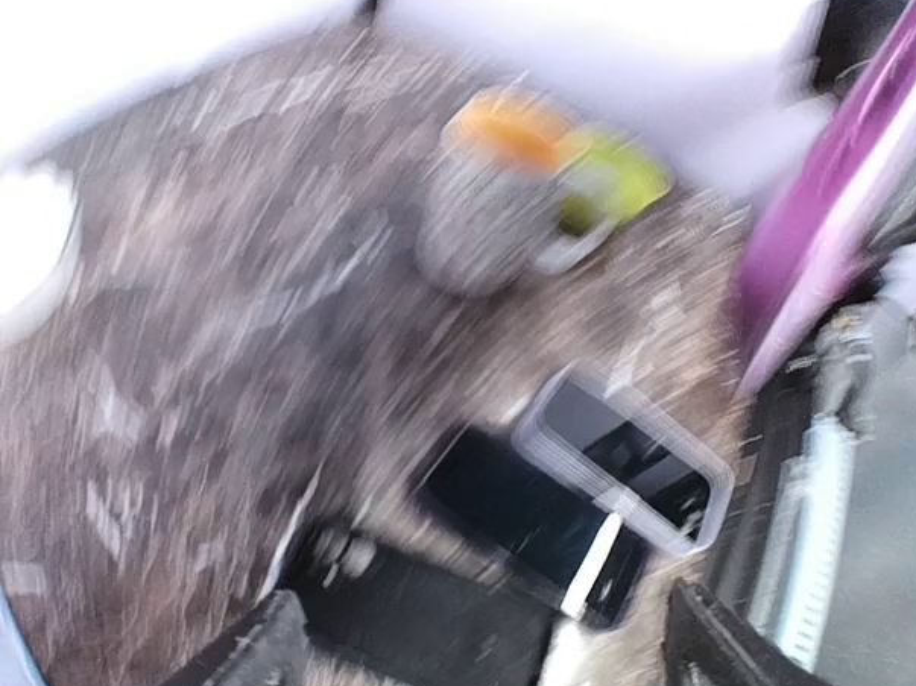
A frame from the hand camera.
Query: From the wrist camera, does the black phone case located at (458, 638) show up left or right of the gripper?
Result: left
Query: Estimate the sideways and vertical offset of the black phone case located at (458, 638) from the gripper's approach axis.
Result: left: 11 millimeters; down: 160 millimeters
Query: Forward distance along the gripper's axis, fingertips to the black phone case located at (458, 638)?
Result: approx. 103 millimeters
